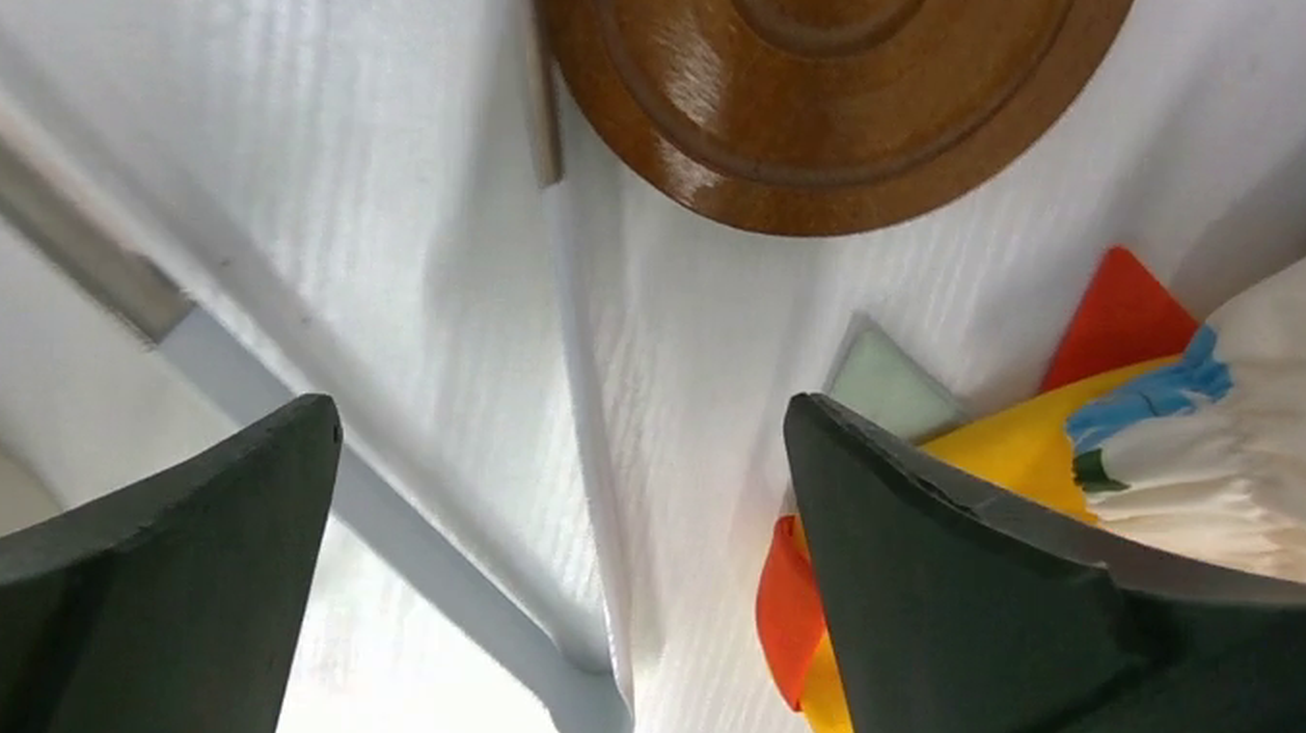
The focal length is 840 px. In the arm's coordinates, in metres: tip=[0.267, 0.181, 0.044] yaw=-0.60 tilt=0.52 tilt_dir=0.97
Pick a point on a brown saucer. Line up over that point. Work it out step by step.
Brown saucer: pixel (836, 12)
Going straight down, the gripper lands at: (561, 327)
Gap right in the picture ≈ 0.051 m
Gap up in the picture ≈ 0.066 m
Picture right, in the arm's axes = (cos(yaw), sin(yaw)) = (cos(-0.60), sin(-0.60)) = (0.825, -0.565)
Picture up, in the arm's axes = (-sin(yaw), cos(yaw)) = (0.565, 0.825)
Move = gap right × picture right + gap up × picture up = 0.051 × (0.825, -0.565) + 0.066 × (0.565, 0.825) = (0.079, 0.026) m
Goal = tip + move = (0.267, 0.181) + (0.079, 0.026) = (0.346, 0.207) m
Distance to move = √(0.079² + 0.026²) = 0.083 m
Already lined up (within 0.02 m)? 0.083 ≥ 0.02, so no
